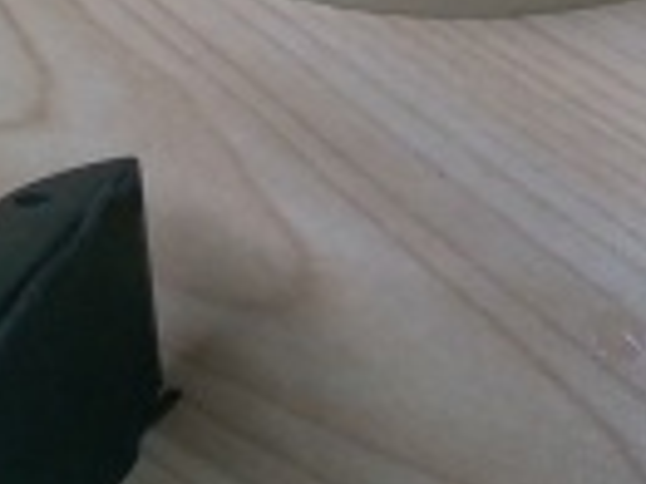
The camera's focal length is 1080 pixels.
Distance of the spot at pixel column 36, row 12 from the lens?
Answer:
12.6 centimetres
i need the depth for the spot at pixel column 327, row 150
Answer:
11.5 centimetres
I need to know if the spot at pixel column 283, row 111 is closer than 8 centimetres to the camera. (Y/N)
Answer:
N
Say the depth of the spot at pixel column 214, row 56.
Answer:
12.1 centimetres
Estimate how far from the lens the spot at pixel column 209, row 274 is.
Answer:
11.0 centimetres
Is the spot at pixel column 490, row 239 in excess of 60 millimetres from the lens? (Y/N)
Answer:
Y
